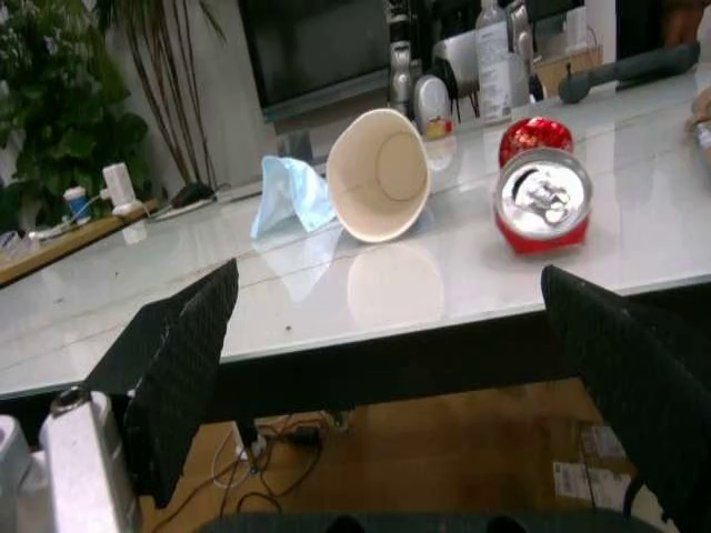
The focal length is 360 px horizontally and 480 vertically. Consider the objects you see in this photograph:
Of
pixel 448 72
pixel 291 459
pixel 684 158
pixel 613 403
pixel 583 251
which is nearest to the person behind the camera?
pixel 613 403

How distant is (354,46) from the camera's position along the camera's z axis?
2223mm

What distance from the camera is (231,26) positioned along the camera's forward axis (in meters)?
2.432

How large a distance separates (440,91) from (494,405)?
861 mm

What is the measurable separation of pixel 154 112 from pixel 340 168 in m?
2.429

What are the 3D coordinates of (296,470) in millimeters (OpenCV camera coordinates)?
(-203, 547, 1286)

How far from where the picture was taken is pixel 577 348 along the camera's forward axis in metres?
0.104

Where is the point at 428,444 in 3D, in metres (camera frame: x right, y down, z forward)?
(0.260, 0.462, 1.242)

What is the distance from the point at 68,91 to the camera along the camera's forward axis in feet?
7.303

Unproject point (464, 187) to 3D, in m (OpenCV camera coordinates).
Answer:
(0.124, -0.066, 0.400)

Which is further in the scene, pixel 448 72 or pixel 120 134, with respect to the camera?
pixel 120 134

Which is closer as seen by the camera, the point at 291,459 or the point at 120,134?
the point at 291,459

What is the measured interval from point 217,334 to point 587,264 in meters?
0.197

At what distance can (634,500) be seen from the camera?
49.7cm

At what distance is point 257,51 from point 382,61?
0.816 m

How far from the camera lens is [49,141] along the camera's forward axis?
87.04 inches

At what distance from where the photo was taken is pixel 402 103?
1039 millimetres

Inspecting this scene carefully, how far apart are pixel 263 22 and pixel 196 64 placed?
62.2 cm

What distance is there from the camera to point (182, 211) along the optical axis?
82.9cm

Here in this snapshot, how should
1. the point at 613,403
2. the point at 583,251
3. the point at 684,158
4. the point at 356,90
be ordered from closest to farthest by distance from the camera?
the point at 613,403 < the point at 583,251 < the point at 684,158 < the point at 356,90

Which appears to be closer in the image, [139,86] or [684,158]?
[684,158]

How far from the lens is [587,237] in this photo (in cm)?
23.0

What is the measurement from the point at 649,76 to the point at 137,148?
2.956m
